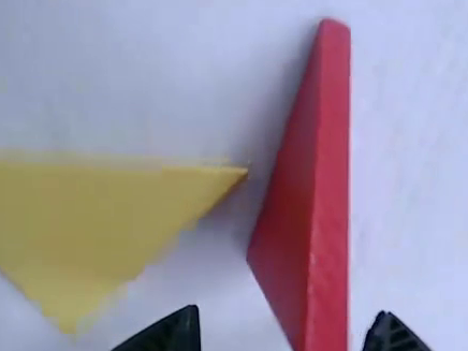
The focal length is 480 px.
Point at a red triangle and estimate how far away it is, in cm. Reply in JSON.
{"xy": [317, 204], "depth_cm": 9.9}
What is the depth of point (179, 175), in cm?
13.6
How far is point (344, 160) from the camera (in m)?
0.107
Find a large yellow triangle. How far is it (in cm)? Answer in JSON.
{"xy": [71, 225], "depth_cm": 13.7}
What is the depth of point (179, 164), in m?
0.138
